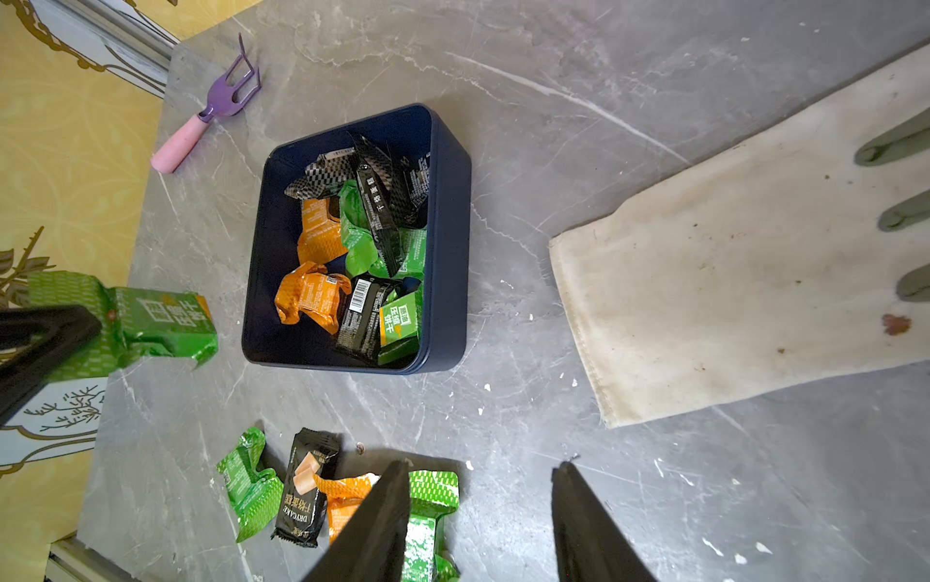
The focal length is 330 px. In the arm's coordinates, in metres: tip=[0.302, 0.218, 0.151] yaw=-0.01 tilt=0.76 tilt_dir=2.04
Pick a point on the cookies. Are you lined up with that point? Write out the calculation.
Cookies: at (363, 252)
Where the gripper would land if lowered vertically: (560, 411)
Gap right in the image ≈ -0.161 m
Gap up in the image ≈ 0.118 m
Image right, in the arm's axes = (cos(yaw), sin(yaw)) = (cos(-0.01), sin(-0.01)) = (1.000, -0.010)
Image up, in the arm's axes = (-sin(yaw), cos(yaw)) = (0.010, 1.000)
Move = gap right × image right + gap up × image up = -0.161 × (1.000, -0.010) + 0.118 × (0.010, 1.000) = (-0.160, 0.120) m
Goal = tip + move = (0.302, 0.218) + (-0.160, 0.120) = (0.142, 0.338) m
Distance to move = √((-0.160)² + 0.120²) = 0.200 m
Lined up (within 0.02 m)? 0.200 ≥ 0.02, so no
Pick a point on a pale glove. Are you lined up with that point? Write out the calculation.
Pale glove: at (729, 262)
Where the gripper would land if lowered vertically: (560, 411)
Gap right in the image ≈ 0.104 m
Gap up in the image ≈ 0.087 m
Image right, in the arm's axes = (cos(yaw), sin(yaw)) = (cos(-0.01), sin(-0.01)) = (1.000, -0.010)
Image up, in the arm's axes = (-sin(yaw), cos(yaw)) = (0.010, 1.000)
Move = gap right × image right + gap up × image up = 0.104 × (1.000, -0.010) + 0.087 × (0.010, 1.000) = (0.105, 0.086) m
Goal = tip + move = (0.302, 0.218) + (0.105, 0.086) = (0.407, 0.304) m
Distance to move = √(0.105² + 0.086²) = 0.136 m
Lined up (within 0.02 m)? 0.136 ≥ 0.02, so no
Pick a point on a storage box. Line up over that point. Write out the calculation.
Storage box: at (447, 242)
Where the gripper would land if lowered vertically: (560, 411)
Gap right in the image ≈ -0.072 m
Gap up in the image ≈ 0.113 m
Image right, in the arm's axes = (cos(yaw), sin(yaw)) = (cos(-0.01), sin(-0.01)) = (1.000, -0.010)
Image up, in the arm's axes = (-sin(yaw), cos(yaw)) = (0.010, 1.000)
Move = gap right × image right + gap up × image up = -0.072 × (1.000, -0.010) + 0.113 × (0.010, 1.000) = (-0.071, 0.114) m
Goal = tip + move = (0.302, 0.218) + (-0.071, 0.114) = (0.231, 0.332) m
Distance to move = √((-0.071)² + 0.114²) = 0.134 m
Lined up before the move (within 0.02 m)? 0.134 ≥ 0.02, so no
